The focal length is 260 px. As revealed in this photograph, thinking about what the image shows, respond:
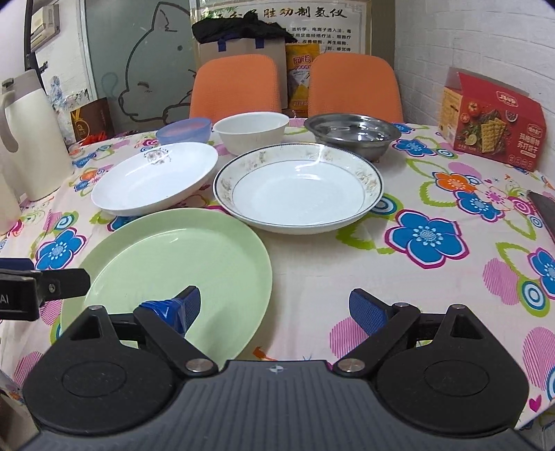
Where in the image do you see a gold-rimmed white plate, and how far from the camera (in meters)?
(298,187), 0.303 meters

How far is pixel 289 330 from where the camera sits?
0.536ft

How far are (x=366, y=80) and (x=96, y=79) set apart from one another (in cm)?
169.4

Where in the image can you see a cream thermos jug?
(29, 138)

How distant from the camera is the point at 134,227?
0.764 feet

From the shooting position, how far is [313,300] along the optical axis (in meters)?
0.18

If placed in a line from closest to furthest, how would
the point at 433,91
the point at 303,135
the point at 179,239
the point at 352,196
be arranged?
the point at 179,239, the point at 352,196, the point at 303,135, the point at 433,91

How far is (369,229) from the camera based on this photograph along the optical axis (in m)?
0.24

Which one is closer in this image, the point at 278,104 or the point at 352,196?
the point at 352,196

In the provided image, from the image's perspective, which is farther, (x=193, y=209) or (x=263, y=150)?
(x=263, y=150)

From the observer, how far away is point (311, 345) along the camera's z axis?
0.502 ft

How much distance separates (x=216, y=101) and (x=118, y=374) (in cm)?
100.1

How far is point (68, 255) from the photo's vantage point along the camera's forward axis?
0.747 ft

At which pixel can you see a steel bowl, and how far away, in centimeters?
(352, 131), 38.3 centimeters

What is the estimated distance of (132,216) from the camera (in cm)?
24.8

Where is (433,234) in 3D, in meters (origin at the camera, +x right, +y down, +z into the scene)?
(0.154, 0.008, 0.225)

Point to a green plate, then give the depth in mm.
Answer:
(180, 267), 211 mm

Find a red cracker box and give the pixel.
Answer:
(493,117)

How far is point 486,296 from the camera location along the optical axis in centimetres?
16.1

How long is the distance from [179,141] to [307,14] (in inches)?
46.77

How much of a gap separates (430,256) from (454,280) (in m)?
0.03

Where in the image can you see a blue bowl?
(185, 130)

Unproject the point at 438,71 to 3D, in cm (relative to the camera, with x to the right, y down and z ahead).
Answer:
(60.3, -58.3, 70.4)
